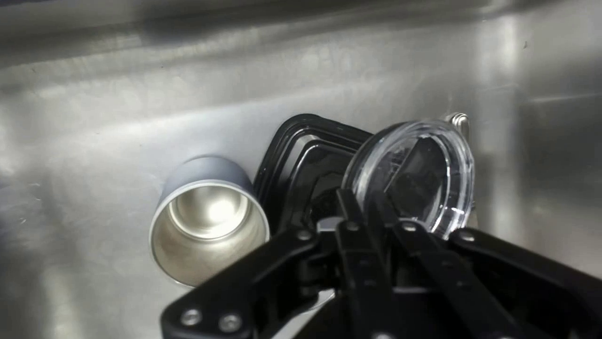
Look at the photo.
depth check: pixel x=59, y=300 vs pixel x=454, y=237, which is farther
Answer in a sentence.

I'd go with pixel x=59, y=300.

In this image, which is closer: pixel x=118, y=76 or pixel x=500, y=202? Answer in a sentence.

It looks like pixel x=118, y=76 is nearer.

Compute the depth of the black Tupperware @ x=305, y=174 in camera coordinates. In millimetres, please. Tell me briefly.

Around 318 mm.

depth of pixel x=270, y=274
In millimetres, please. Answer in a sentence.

Pixel x=270, y=274 sits about 100 mm away.

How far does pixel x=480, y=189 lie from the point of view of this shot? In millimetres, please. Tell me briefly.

About 412 mm from the camera.

